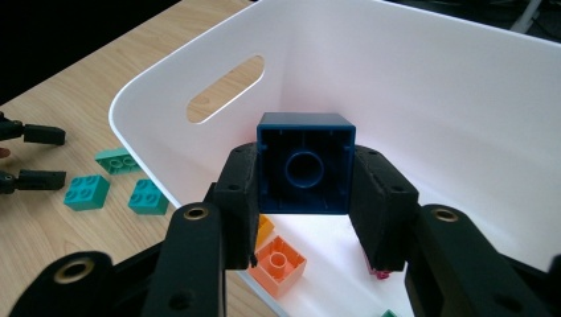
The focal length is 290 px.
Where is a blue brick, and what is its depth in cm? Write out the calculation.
Position in the image: (86, 194)
Edges: (81, 210), (93, 174)
Size in pixels = sqrt((93 - 81)^2 + (210 - 174)^2) = 38 px
Real size: about 4.0 cm
Depth = focal length * real size / size in pixels = 290 * 4.0 / 38 = 30.5 cm
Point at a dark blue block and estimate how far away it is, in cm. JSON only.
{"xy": [304, 140], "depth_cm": 10.6}
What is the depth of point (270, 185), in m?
0.114
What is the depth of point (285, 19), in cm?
23.6
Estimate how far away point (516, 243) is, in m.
0.214
